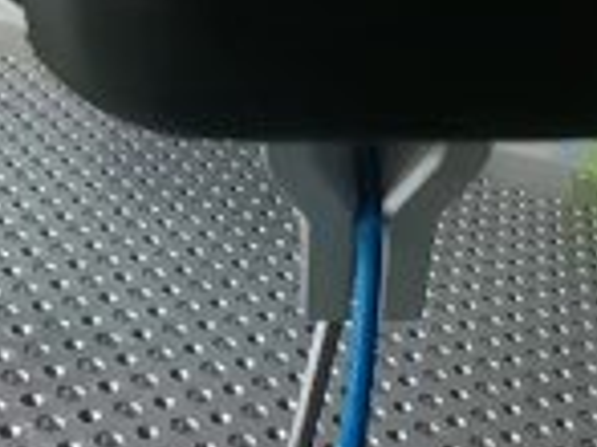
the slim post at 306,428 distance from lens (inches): 14.8
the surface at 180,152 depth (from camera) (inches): 25.0
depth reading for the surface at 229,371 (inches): 17.7
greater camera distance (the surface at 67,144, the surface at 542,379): surface at 67,144
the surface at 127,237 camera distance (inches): 20.9
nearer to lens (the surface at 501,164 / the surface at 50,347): surface at 50,347
